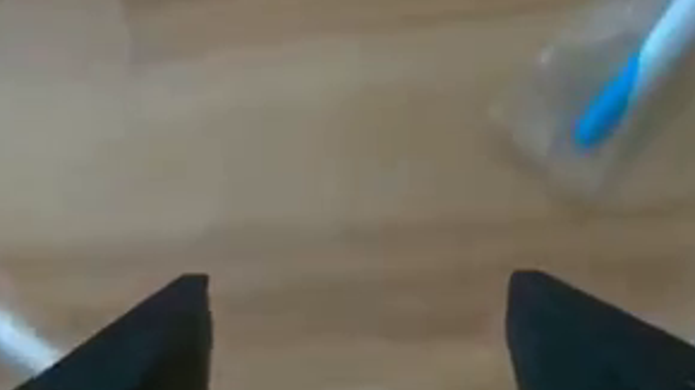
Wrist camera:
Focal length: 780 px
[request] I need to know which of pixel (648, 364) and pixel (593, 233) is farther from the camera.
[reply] pixel (593, 233)
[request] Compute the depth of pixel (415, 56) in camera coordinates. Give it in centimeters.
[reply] 19.6
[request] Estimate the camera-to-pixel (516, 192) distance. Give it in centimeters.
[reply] 20.0
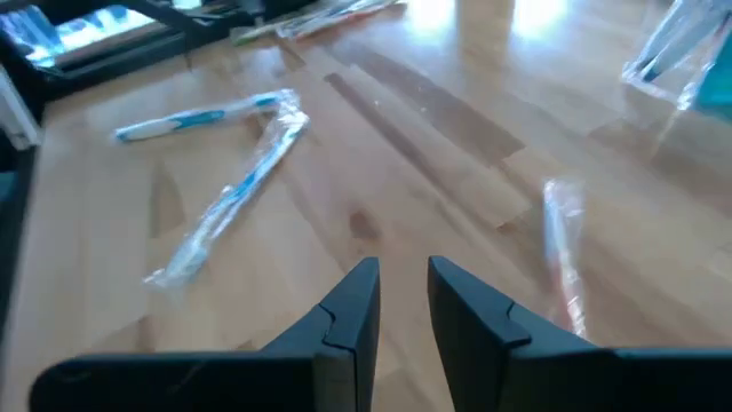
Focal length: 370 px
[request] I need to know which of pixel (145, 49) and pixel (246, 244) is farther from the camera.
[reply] pixel (145, 49)
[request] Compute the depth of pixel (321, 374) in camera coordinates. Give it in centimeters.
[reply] 3.5
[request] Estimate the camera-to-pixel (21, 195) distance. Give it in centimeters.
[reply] 35.7
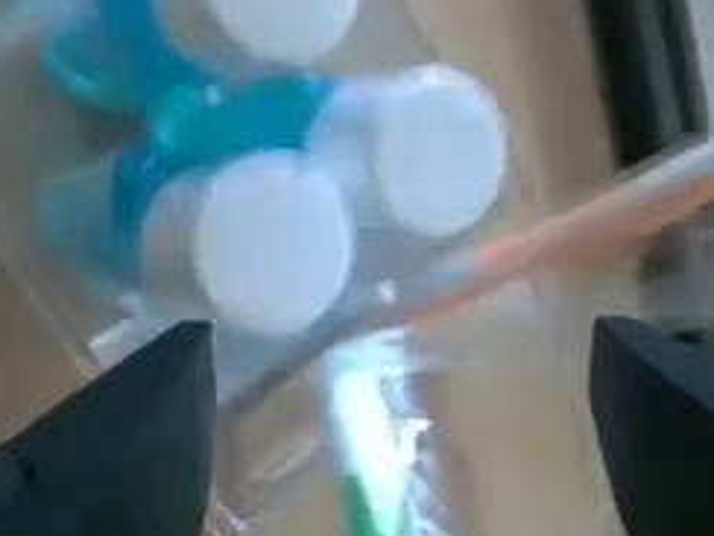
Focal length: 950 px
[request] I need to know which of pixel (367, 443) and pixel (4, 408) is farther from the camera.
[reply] pixel (367, 443)
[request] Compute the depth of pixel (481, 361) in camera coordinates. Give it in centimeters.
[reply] 24.6
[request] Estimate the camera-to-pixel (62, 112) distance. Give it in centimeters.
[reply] 19.6
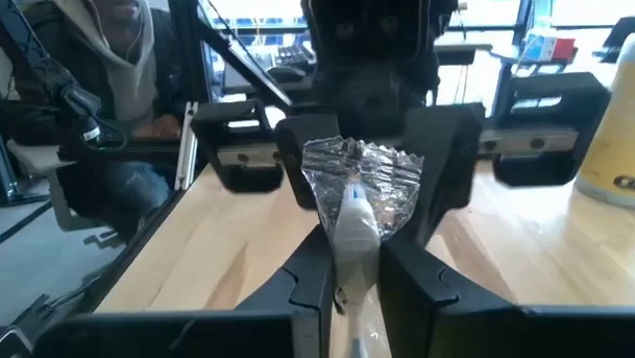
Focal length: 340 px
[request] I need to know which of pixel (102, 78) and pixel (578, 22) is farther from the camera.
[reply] pixel (578, 22)
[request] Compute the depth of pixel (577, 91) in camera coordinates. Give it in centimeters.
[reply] 12.7
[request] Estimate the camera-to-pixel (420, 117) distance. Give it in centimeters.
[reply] 14.3
